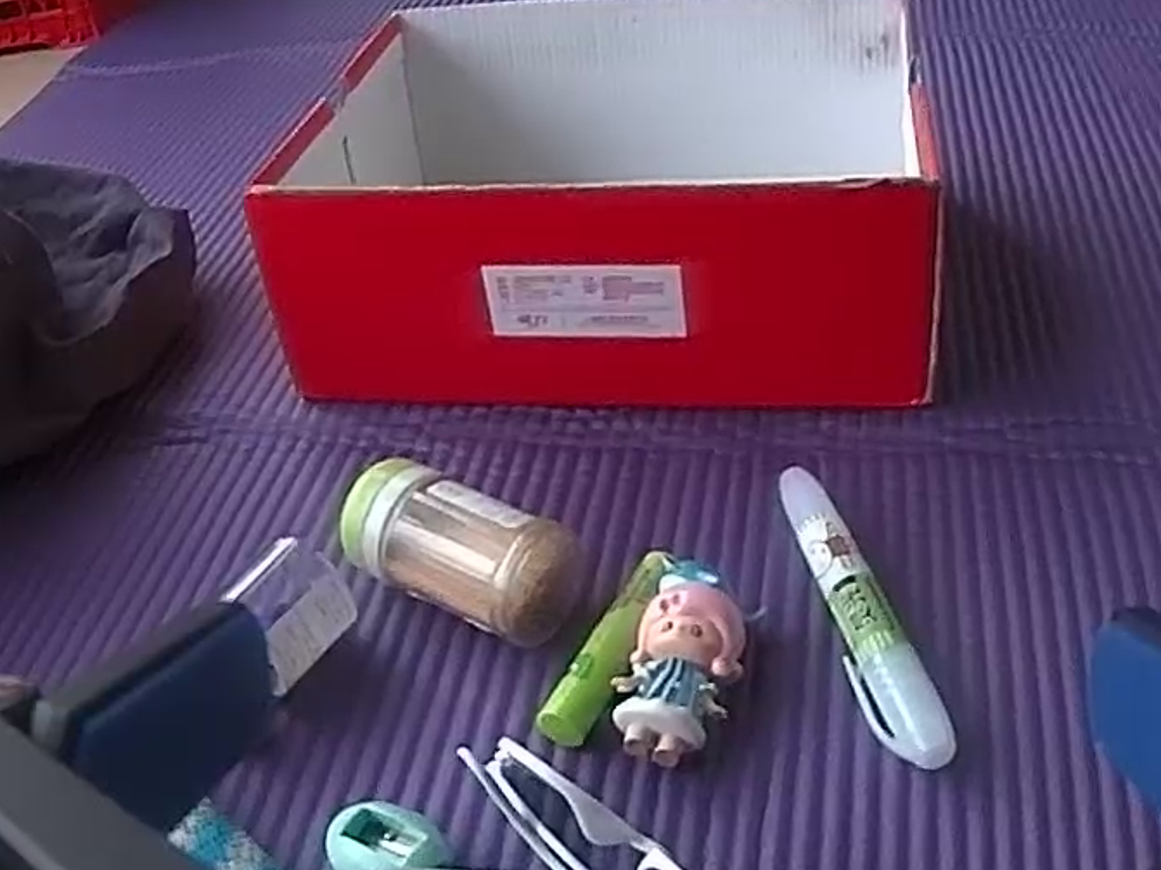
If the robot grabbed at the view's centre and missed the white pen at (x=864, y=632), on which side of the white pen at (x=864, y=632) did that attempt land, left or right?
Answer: Left
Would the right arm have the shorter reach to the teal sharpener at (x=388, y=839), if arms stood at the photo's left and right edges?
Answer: No
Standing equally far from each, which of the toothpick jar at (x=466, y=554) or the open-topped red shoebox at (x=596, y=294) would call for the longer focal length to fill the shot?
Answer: The toothpick jar
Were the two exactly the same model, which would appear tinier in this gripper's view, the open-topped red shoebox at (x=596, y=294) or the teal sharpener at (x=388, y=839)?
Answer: The open-topped red shoebox
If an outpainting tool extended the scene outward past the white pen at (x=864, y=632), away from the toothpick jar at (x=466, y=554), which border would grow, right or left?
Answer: Right
